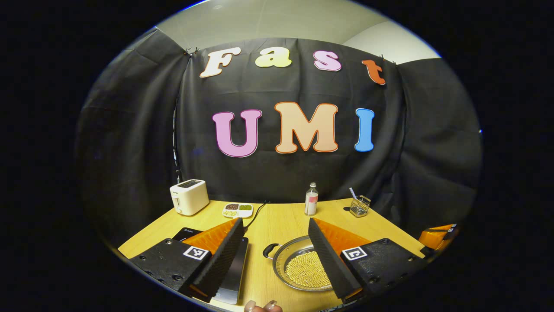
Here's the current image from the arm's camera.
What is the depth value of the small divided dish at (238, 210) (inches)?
Approximately 24.8 inches.

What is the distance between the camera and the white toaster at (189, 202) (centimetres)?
Approximately 54.0 centimetres.

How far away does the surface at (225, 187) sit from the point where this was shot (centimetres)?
Approximately 78.7 centimetres.

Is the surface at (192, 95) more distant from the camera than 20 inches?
Yes.

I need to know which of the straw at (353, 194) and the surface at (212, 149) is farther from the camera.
The surface at (212, 149).

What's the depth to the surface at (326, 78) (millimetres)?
Approximately 652 millimetres.

